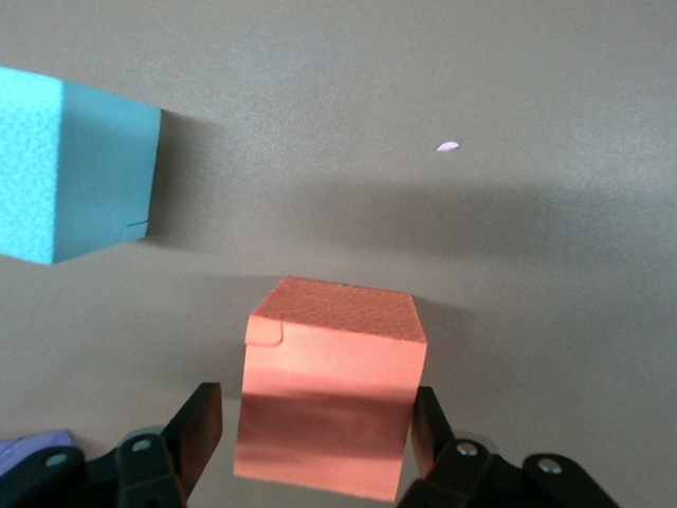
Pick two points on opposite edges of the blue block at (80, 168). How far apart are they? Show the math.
Real size ≈ 5.8 cm
Edge pixels: (80, 85), (80, 255)
Apparent size = 255 - 85 = 170 px
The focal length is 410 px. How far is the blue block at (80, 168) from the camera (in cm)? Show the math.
Depth = focal length · real size / apparent size = 410 · 5.8 / 170 = 14.0 cm
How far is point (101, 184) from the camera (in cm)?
15.1
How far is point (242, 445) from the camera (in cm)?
14.5
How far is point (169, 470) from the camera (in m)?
0.094
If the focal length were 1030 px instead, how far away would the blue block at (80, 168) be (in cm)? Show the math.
Depth = focal length · real size / apparent size = 1030 · 5.8 / 170 = 35.1 cm
